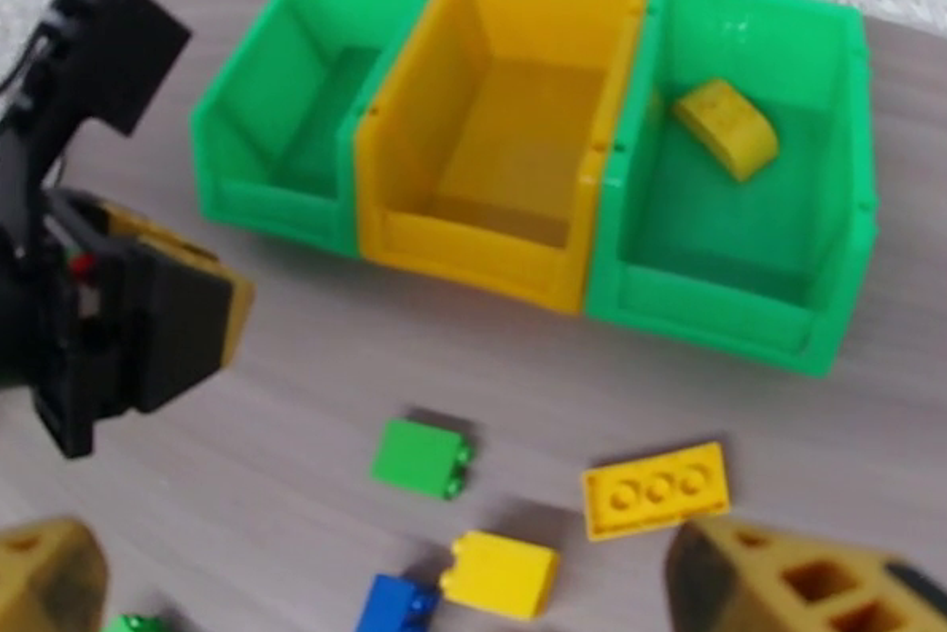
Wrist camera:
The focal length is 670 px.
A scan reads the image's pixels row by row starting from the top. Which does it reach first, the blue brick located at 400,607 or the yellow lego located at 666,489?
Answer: The yellow lego
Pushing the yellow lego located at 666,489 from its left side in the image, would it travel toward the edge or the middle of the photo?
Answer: The edge
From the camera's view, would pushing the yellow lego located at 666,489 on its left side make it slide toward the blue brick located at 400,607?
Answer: No
